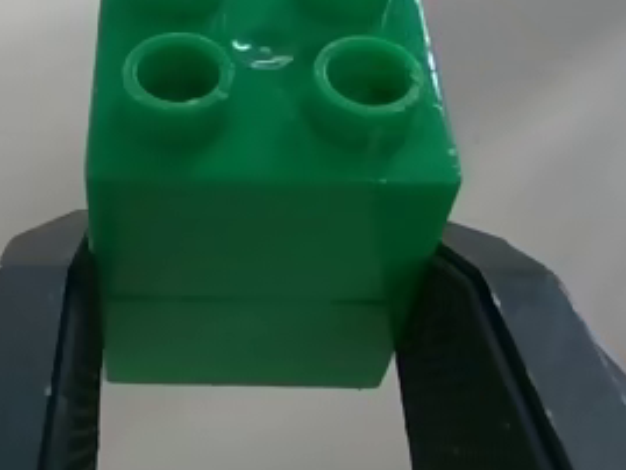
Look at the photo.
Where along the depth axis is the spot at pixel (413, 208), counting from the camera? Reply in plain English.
The camera is separated from the spot at pixel (413, 208) by 8.3 centimeters.
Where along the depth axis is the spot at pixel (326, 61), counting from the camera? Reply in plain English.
The camera is separated from the spot at pixel (326, 61) by 8.4 centimeters.
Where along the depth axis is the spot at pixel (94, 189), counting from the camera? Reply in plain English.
The camera is separated from the spot at pixel (94, 189) by 7.9 centimeters.
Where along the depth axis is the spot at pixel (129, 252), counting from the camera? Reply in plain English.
The camera is separated from the spot at pixel (129, 252) by 8.6 centimeters.
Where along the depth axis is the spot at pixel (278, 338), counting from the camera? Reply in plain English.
The camera is separated from the spot at pixel (278, 338) by 9.8 centimeters.
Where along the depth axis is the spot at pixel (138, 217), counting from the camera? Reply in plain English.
The camera is separated from the spot at pixel (138, 217) by 8.3 centimeters.
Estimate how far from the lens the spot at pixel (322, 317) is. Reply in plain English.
Along the camera's viewing axis, the spot at pixel (322, 317) is 9.6 centimeters out.
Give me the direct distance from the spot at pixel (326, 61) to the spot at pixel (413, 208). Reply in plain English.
The estimated distance from the spot at pixel (413, 208) to the spot at pixel (326, 61) is 1.5 centimeters.
